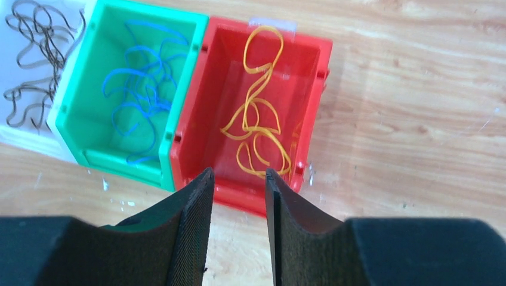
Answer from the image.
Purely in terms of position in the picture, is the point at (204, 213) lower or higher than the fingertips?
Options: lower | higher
lower
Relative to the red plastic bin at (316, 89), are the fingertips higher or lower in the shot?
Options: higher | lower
lower
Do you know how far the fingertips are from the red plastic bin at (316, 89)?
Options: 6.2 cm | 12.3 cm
12.3 cm
